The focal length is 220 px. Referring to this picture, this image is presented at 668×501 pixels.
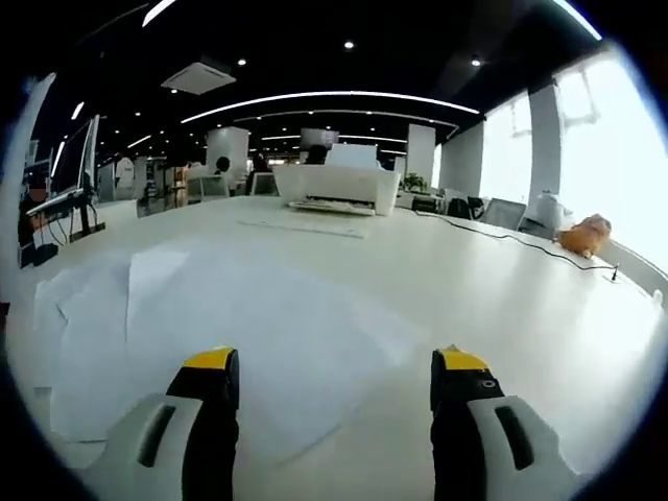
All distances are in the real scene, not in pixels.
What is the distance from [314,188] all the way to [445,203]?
6.903 feet

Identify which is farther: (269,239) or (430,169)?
(430,169)

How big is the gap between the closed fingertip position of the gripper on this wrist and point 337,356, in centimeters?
1.6

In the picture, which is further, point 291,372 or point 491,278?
point 491,278

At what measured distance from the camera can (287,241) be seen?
0.361 metres

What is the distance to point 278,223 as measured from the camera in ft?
1.583

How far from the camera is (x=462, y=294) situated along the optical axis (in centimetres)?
21.8

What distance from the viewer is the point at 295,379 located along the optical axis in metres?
0.111

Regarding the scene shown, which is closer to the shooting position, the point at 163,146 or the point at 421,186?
the point at 421,186

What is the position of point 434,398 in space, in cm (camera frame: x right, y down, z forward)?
(4.2, 6.1, 7.0)

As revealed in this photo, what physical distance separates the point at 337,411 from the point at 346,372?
0.097 feet

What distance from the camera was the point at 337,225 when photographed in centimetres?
50.0

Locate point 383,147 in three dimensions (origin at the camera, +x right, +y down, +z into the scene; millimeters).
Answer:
(1342, -2898, 5442)

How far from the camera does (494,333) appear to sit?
14.9cm

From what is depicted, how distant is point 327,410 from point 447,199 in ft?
8.470

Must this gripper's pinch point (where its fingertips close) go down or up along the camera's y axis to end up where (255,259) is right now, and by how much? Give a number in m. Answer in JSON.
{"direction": "up", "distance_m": 0.047}

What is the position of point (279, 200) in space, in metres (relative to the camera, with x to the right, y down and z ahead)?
(-0.240, -0.226, 0.911)

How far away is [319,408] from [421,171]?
572.2 centimetres

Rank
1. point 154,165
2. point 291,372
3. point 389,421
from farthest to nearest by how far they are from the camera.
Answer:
point 154,165
point 291,372
point 389,421

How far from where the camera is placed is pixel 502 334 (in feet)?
0.480

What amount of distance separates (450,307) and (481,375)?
136 millimetres

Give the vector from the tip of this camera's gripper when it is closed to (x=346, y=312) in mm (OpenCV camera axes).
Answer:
(-2, -5, 53)

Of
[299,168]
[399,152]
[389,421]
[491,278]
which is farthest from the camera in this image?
[399,152]

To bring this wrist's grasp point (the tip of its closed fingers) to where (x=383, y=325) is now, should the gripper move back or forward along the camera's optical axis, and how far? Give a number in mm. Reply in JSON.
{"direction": "forward", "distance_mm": 39}

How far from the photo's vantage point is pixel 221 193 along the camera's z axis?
2508mm

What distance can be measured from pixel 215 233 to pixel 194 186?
9.658ft

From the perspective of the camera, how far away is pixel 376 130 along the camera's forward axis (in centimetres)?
529.7
